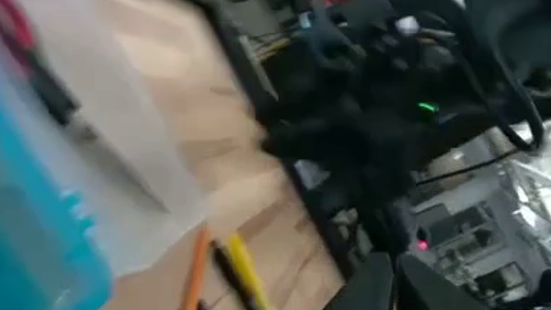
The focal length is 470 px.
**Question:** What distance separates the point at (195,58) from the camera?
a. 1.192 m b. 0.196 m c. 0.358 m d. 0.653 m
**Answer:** d

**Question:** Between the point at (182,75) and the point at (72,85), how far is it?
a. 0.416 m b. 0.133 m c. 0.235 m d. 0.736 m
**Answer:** c

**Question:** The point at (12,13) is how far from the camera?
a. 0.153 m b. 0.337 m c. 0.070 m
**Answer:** b

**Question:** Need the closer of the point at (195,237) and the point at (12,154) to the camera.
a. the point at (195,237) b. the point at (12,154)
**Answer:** b

